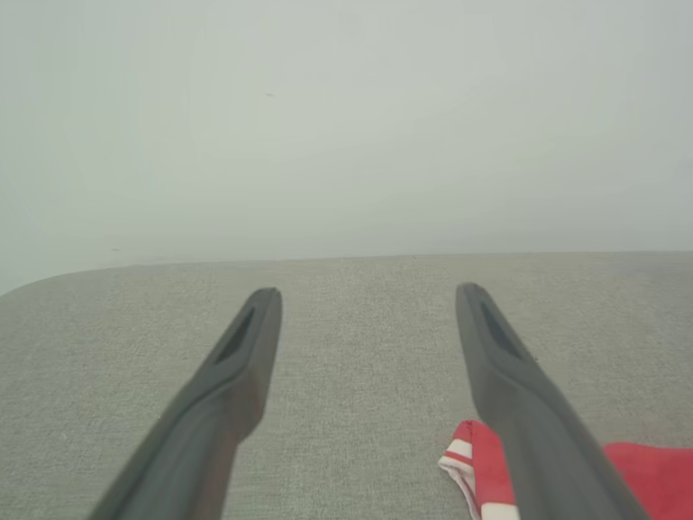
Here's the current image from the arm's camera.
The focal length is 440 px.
The spot at 682,120 is how far from the camera, in inches? Number only. 24.0
How far is the spot at 52,481 from where the picture was taken, in inches? Number only. 10.6
What's the z-distance of the spot at 282,4 from the camera, in inches? Number only. 22.1
